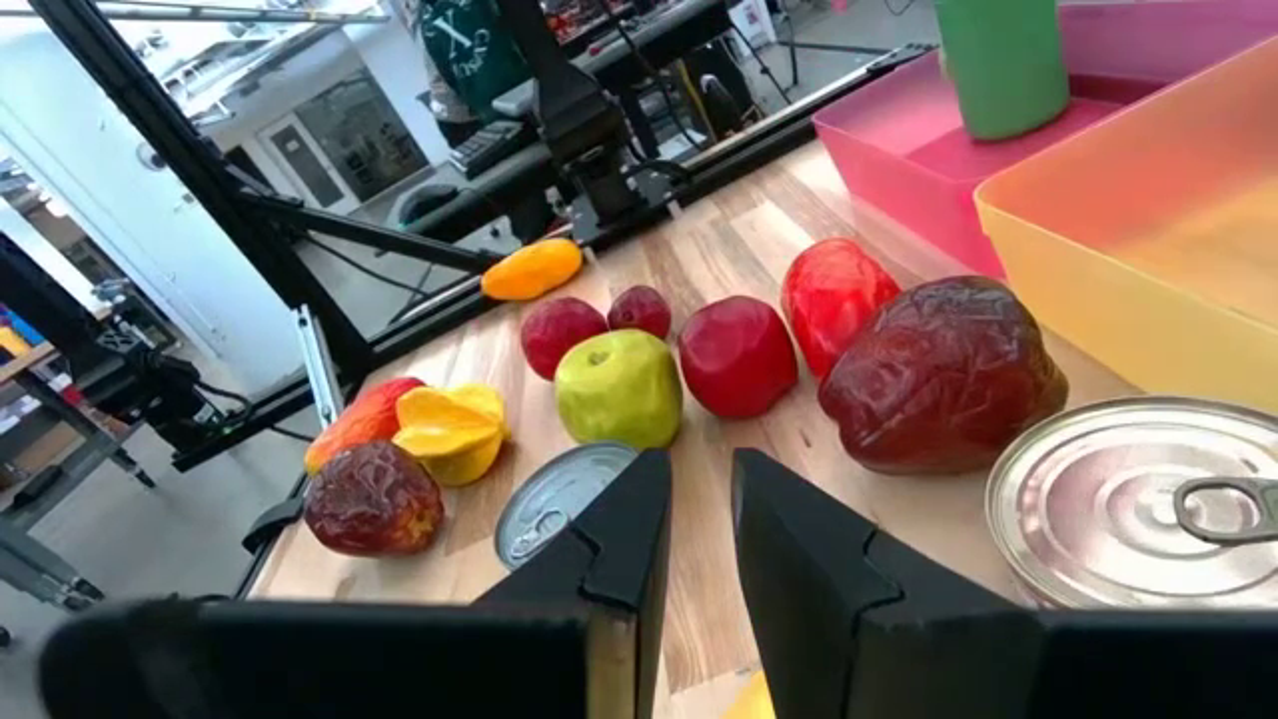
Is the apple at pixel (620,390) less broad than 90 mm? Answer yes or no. yes
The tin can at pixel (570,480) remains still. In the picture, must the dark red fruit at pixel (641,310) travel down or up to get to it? down
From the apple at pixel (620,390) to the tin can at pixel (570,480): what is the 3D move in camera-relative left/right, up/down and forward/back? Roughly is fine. left: 26 mm, then down: 48 mm, then back: 10 mm
